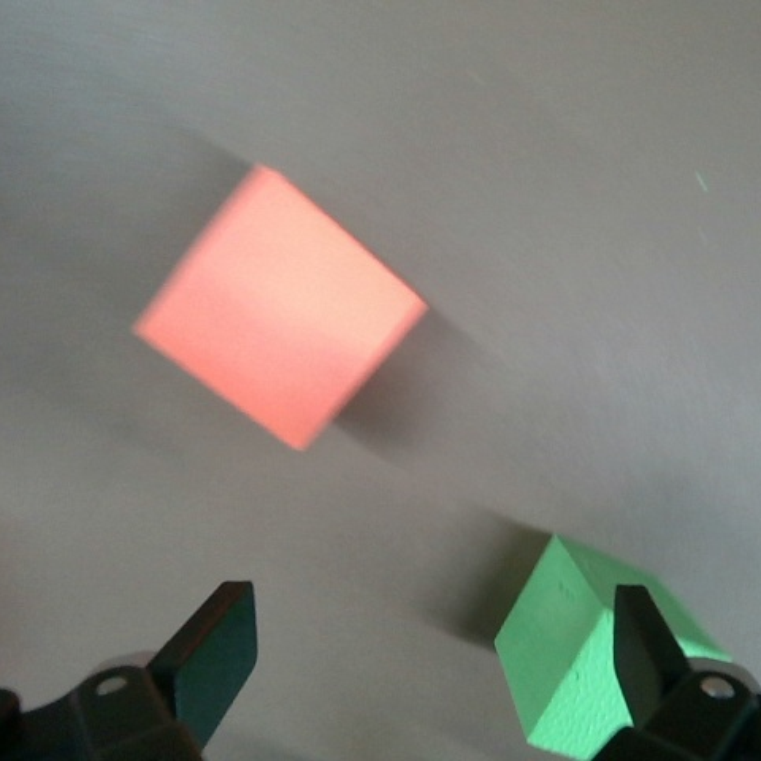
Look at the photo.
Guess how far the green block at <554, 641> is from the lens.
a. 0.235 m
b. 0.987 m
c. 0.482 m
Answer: a. 0.235 m
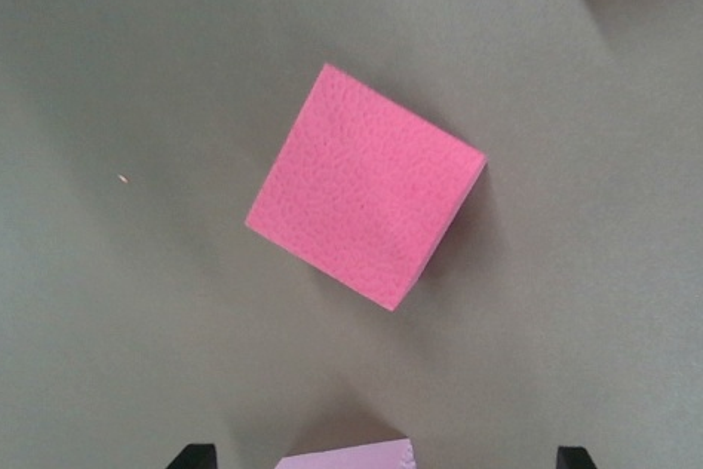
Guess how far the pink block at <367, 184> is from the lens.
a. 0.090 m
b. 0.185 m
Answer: b. 0.185 m
